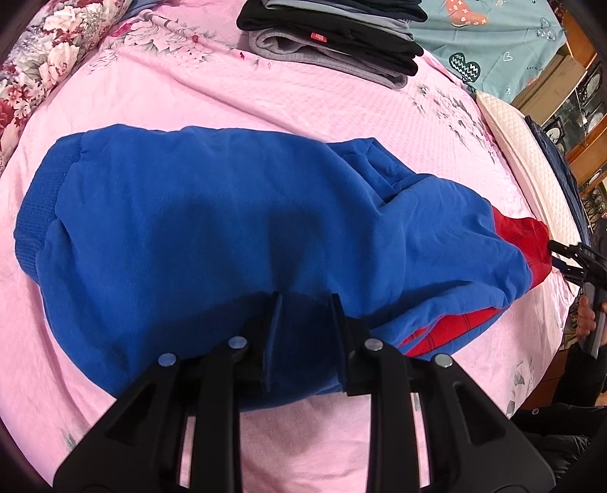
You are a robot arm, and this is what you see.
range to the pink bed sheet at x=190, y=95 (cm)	18
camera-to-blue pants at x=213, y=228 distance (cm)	11
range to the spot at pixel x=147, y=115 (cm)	15
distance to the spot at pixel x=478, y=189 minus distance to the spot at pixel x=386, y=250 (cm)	16
